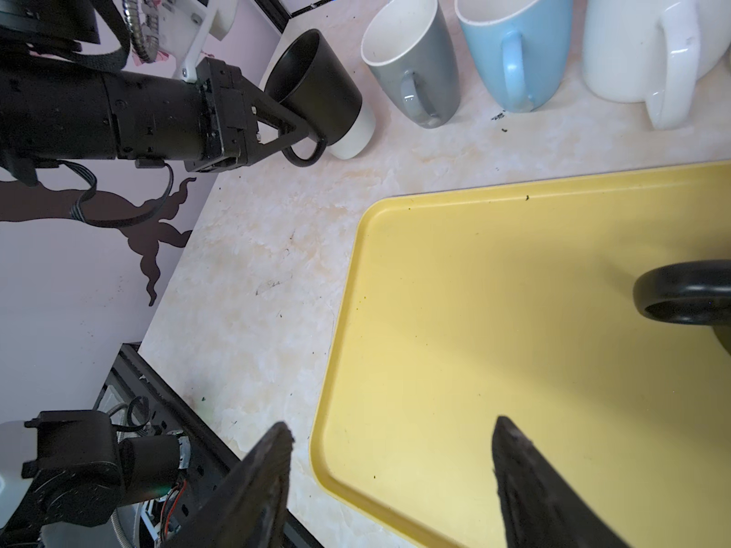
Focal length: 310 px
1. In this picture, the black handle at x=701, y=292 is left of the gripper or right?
Right, that's it.
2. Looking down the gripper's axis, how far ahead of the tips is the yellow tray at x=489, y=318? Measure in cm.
The yellow tray at x=489, y=318 is 15.0 cm ahead.
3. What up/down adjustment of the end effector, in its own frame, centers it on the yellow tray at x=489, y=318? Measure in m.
You'd move 0.065 m down.
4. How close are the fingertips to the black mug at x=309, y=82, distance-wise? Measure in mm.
It's 308 mm.
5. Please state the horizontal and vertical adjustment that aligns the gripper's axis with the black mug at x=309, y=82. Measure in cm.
Shift 8.3 cm left and 10.1 cm up.
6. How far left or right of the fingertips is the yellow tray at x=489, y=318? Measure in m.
Best guess: 0.080 m right.
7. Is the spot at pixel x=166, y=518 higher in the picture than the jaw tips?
No.
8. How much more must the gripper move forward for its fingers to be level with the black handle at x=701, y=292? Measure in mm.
55 mm along the approach axis.
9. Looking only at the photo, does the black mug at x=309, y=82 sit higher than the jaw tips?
Yes.
